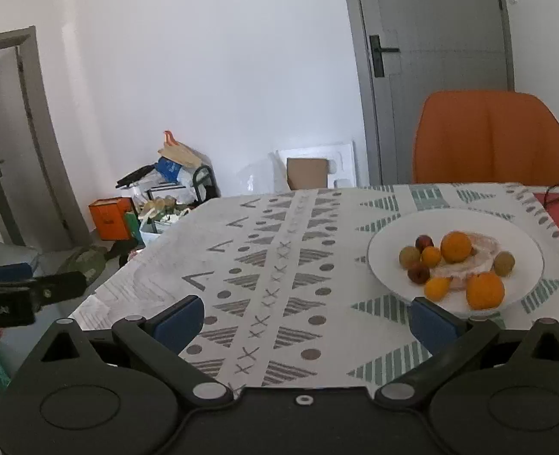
Looking at the white bowl at pixel (523,234) and the orange chair at pixel (493,139), the camera sits closer to the white bowl.
The z-distance from the camera to point (145,32) is 1.77 m.
Point (233,147) lies at roughly 1.99 m from the camera.
distance from the white bowl at pixel (523,234) to the orange chair at pixel (493,139) is roughly 0.54 m
